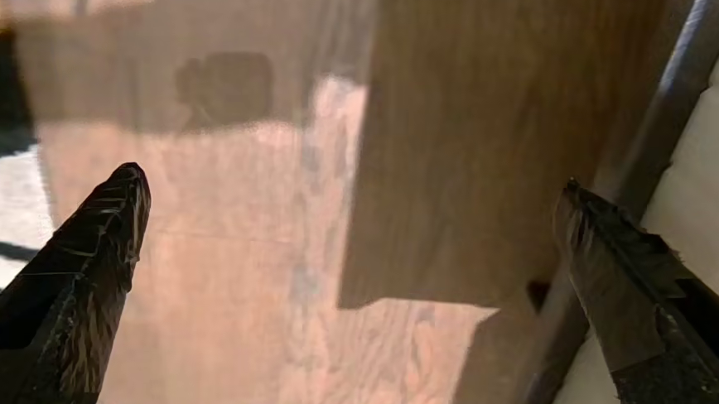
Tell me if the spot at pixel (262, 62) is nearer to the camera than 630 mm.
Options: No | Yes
Yes
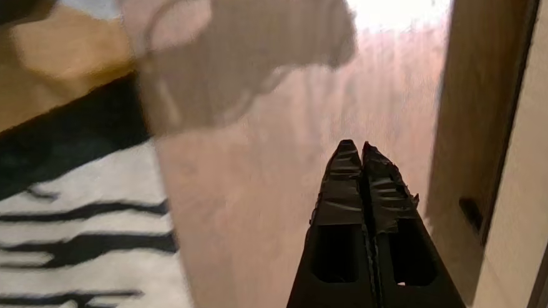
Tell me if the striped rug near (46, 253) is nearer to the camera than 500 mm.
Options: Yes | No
No
